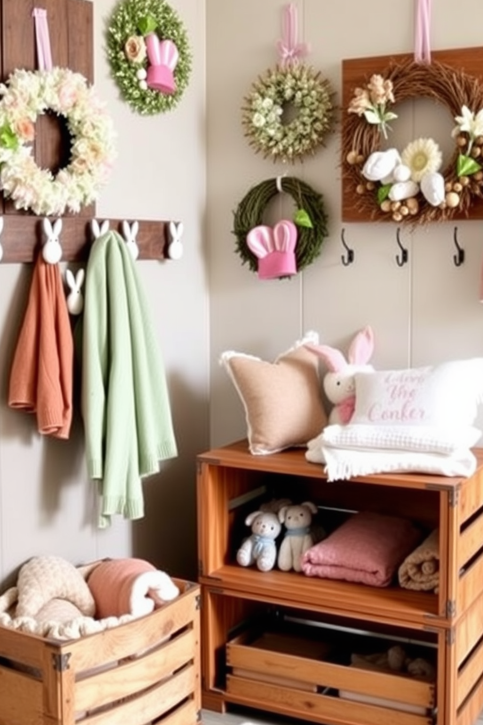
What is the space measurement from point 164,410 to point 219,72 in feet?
3.70

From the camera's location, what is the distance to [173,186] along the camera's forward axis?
10.5ft

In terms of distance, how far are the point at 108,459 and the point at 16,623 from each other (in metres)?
0.47

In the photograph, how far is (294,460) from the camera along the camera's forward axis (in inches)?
112

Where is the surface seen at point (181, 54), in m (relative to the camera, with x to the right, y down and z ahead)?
(-0.17, -0.90, 3.10)

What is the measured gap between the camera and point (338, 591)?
2778 mm

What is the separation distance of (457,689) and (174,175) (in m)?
1.67

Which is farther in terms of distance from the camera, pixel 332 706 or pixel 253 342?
pixel 253 342

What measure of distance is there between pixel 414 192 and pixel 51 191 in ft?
3.28

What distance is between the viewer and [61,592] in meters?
2.61

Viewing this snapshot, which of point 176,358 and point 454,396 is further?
point 176,358

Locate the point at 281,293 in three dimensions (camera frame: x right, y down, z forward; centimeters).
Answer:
(12, -21, 326)

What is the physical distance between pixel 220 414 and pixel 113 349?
2.46 feet

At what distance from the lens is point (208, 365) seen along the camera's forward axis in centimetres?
340

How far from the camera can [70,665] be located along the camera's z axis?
2.33 meters

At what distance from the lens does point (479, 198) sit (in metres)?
2.88

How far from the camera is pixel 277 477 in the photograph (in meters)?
3.30

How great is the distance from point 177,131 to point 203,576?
1323 mm

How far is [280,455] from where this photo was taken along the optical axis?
2921 mm

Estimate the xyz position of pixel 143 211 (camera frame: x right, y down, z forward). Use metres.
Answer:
(-0.28, -0.44, 3.07)
